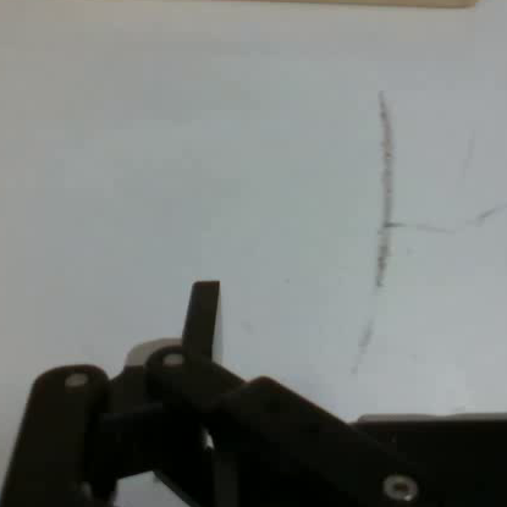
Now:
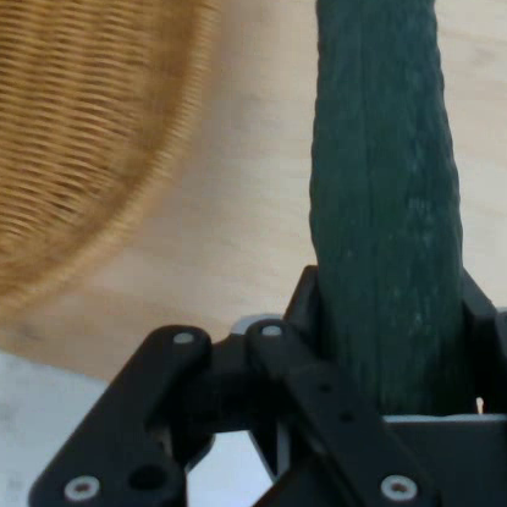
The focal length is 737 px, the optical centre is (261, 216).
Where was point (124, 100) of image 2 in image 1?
out of view
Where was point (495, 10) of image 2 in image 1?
out of view
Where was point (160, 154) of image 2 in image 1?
out of view
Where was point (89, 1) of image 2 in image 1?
out of view
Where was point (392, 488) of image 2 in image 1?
on the gripper
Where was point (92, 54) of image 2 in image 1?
out of view
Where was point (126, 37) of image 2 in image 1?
out of view
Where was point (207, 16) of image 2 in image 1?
out of view
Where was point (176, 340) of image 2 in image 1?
on the gripper
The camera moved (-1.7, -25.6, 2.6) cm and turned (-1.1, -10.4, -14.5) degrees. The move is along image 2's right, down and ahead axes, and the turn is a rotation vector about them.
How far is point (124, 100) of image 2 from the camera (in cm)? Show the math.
Match in image 1: out of view, so can't triangulate
Depth by eye ≈ 40.3 cm
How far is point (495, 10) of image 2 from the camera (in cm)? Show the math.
Match in image 1: out of view, so can't triangulate
Depth by eye ≈ 41.9 cm
